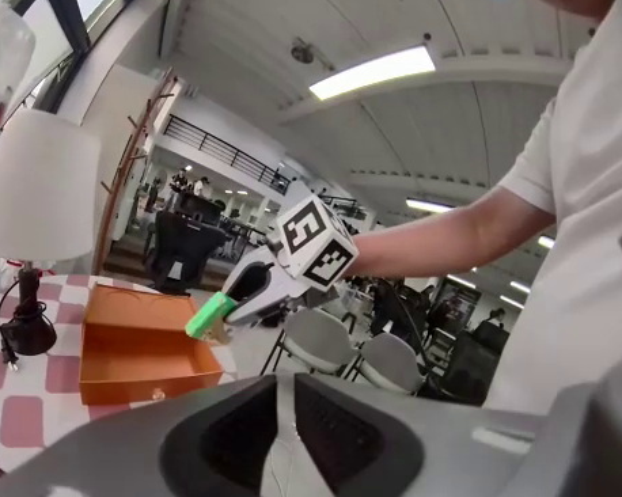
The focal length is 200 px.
How much deeper does the spot at [317, 141] sit in the image than the spot at [112, 262]? Answer in a sentence.
Behind the spot at [112, 262], at a greater camera distance, sits the spot at [317, 141], by 175 cm.

Estimate how far the spot at [139, 341] lies from the spot at [112, 262] in the physical scene. Reply in plain English.
Straight-line distance, the spot at [112, 262] to the spot at [139, 341]: 227 cm.

Camera-wise, the spot at [235, 97] or the spot at [139, 341], which is closer? Answer in a sentence.
Of the two, the spot at [235, 97] and the spot at [139, 341], the one nearest the camera is the spot at [139, 341].

For this photo, is the spot at [314, 340] or the spot at [203, 304] closer to the camera? Answer in a sentence.
Checking the spot at [314, 340] against the spot at [203, 304], the one with less depth is the spot at [314, 340].

how far is the spot at [235, 97] from the spot at [314, 340] in real life
Answer in a sentence.
Between the spot at [314, 340] and the spot at [235, 97], the distance is 325 cm.

Work out how far the spot at [334, 107] is from the camera's viewpoint. Answer in a sentence.
The spot at [334, 107] sits 242 cm from the camera.

